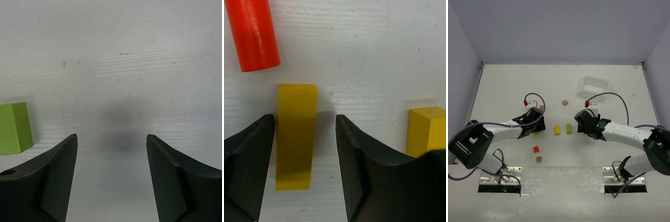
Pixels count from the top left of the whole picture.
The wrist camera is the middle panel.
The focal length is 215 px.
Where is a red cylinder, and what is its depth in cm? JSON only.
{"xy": [250, 21], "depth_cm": 11.3}
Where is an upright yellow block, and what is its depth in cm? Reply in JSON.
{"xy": [431, 128], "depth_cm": 14.8}
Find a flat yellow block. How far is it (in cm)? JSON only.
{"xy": [295, 142], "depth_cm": 14.6}
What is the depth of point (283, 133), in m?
0.142
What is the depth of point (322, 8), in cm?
13.9
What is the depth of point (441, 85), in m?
0.169
